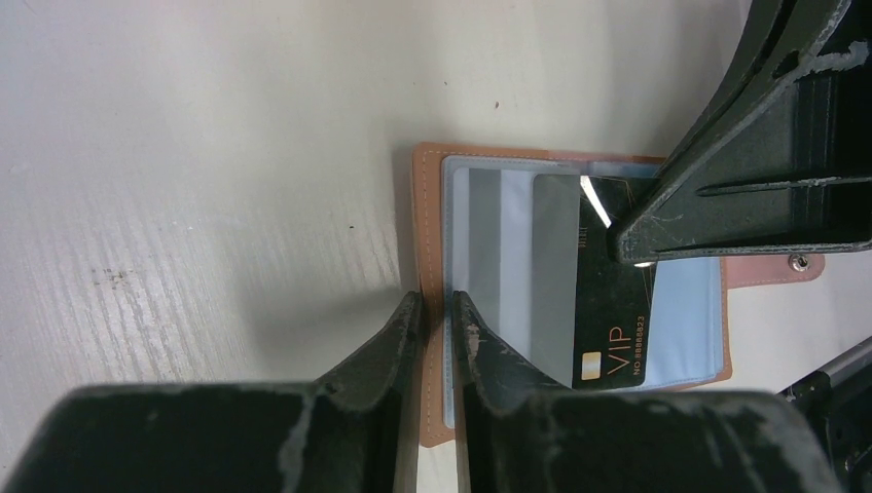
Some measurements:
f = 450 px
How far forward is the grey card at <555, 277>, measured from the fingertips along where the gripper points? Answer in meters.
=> 0.015
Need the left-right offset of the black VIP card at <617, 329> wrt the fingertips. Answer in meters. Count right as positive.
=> +0.070
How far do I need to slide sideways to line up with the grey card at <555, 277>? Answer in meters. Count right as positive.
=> +0.043
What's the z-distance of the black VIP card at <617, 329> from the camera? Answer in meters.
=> 0.173
